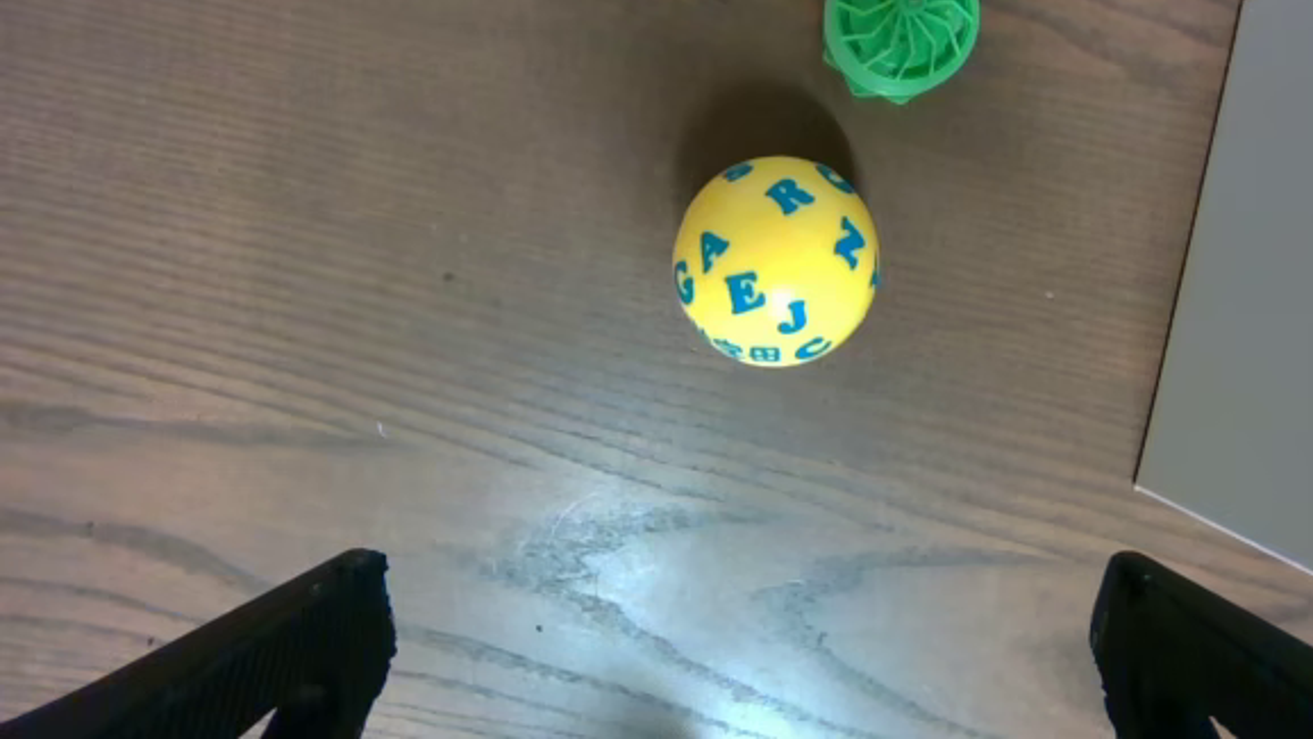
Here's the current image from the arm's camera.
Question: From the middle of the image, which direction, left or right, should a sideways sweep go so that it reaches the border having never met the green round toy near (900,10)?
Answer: left

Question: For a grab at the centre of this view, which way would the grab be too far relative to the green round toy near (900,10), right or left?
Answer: left

